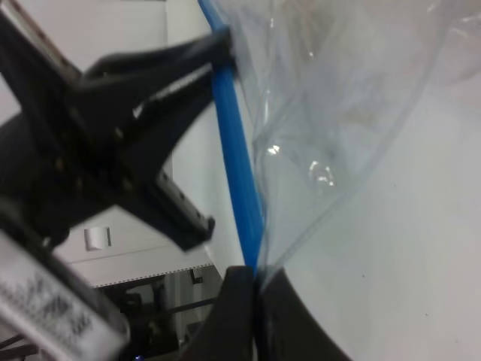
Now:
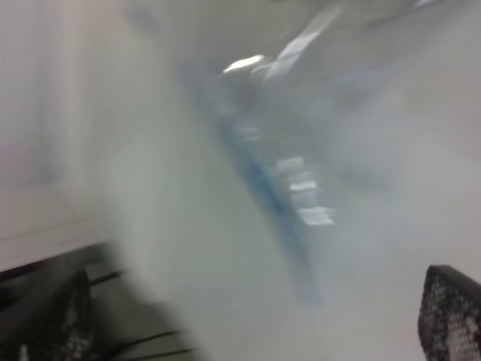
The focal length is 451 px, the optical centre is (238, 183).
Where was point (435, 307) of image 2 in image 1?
on the gripper
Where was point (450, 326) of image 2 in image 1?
on the gripper
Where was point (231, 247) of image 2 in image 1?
[320, 292]
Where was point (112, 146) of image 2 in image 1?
[209, 177]
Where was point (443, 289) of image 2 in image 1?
on the gripper
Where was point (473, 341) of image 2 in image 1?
on the gripper
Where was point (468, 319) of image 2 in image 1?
on the gripper
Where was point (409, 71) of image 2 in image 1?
out of view
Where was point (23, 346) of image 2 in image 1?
on the gripper
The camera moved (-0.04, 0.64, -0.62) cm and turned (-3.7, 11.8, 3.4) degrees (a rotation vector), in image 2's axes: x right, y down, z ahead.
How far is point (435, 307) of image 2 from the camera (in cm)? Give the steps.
In image 1: it moves with the camera, so can't triangulate
Depth ≈ 11.1 cm
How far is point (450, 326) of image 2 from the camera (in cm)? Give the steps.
In image 1: it moves with the camera, so can't triangulate
Depth ≈ 10.4 cm
